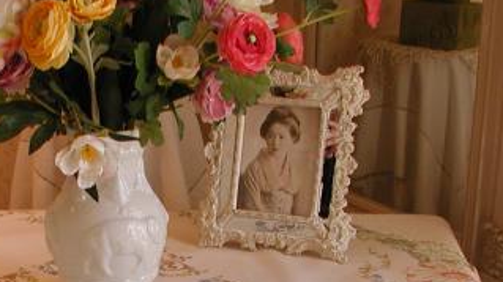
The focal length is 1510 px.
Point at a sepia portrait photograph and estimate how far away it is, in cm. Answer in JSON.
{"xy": [279, 159], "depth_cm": 172.9}
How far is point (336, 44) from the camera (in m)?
2.002
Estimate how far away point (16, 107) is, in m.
1.515
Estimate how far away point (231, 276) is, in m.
1.702
